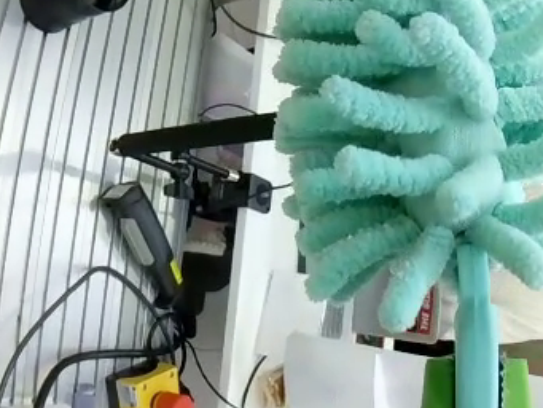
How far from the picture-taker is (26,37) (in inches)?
21.00

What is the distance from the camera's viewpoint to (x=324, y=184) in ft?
0.458

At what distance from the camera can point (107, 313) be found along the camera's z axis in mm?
630

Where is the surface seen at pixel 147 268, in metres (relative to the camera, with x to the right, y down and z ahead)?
(-0.149, 0.076, 0.674)

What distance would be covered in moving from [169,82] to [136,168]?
0.132 meters

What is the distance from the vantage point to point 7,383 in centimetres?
51.3

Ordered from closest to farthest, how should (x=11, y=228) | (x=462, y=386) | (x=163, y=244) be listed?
(x=462, y=386)
(x=11, y=228)
(x=163, y=244)

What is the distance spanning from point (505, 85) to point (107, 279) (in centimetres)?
56.6

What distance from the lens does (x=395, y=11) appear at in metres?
0.132

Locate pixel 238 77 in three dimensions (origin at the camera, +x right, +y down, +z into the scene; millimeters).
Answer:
(-48, -189, 840)

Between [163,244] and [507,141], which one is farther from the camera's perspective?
[163,244]

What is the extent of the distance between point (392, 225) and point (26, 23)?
0.519 metres

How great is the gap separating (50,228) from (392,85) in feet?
1.647

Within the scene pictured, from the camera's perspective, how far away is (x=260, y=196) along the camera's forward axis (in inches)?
31.32

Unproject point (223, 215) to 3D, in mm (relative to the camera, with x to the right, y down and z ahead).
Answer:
(-64, 16, 770)

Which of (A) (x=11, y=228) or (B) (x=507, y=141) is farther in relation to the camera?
(A) (x=11, y=228)

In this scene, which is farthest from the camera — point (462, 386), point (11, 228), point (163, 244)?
point (163, 244)

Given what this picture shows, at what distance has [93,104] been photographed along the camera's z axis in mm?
614

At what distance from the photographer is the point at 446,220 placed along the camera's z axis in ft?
0.423

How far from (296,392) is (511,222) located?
65.3cm

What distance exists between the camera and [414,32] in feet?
0.402

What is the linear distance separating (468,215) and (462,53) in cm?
3.7
